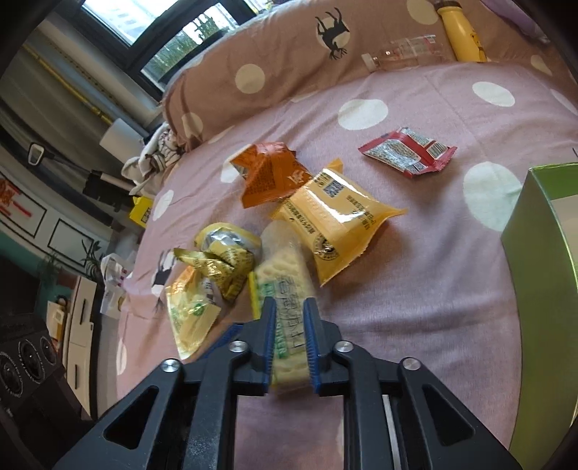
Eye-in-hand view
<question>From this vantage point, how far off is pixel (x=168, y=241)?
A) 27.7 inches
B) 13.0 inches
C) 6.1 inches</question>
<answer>B)</answer>
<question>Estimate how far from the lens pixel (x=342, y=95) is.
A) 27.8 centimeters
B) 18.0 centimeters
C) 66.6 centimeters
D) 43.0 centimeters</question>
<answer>A)</answer>
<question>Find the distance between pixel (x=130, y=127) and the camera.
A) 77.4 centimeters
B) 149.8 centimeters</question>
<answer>A)</answer>
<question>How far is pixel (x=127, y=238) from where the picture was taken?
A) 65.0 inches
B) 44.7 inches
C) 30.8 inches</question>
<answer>A)</answer>
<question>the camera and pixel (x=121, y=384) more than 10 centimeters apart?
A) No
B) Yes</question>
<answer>B)</answer>
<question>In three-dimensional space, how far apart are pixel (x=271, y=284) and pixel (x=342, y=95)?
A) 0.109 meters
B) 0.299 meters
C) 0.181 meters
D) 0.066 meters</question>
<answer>B)</answer>
